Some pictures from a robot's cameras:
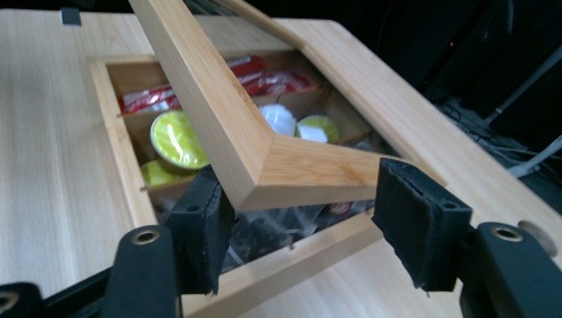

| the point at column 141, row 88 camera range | 27.5 cm. |
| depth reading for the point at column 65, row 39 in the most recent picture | 36.1 cm. |
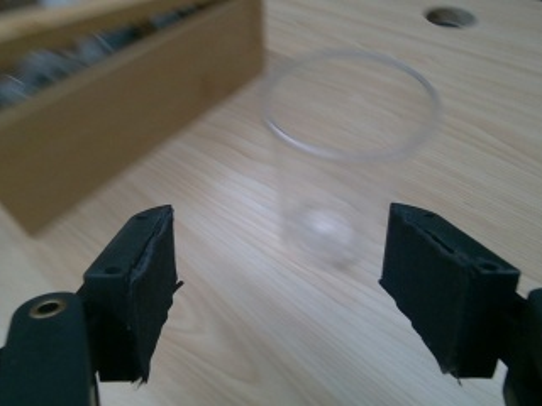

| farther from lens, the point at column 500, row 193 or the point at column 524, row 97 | The point at column 524, row 97. |
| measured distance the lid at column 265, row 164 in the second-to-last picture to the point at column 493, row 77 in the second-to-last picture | 227.5 cm. |
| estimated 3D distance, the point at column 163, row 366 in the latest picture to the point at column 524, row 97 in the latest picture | 32.8 cm. |
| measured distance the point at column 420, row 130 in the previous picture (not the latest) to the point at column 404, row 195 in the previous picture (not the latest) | 41.5 cm. |
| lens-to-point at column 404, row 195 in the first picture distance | 8.1 cm. |
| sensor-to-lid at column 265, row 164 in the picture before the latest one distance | 9.0 cm. |
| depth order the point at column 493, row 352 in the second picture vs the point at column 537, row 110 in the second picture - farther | The point at column 537, row 110 in the second picture. |
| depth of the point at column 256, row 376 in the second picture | 17.1 cm. |
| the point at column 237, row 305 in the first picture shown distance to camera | 18.3 cm. |
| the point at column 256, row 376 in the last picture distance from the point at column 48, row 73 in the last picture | 20.8 cm. |
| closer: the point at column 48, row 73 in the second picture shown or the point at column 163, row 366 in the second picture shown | The point at column 163, row 366 in the second picture shown. |
